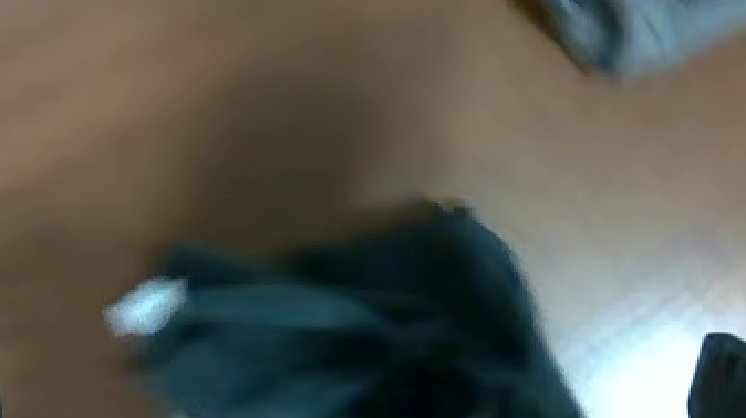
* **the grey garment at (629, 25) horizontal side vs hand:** Right.
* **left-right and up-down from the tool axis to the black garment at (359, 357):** Right: 5 millimetres, down: 152 millimetres.
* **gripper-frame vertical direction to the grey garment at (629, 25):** Down.
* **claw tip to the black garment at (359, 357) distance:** 222 millimetres.
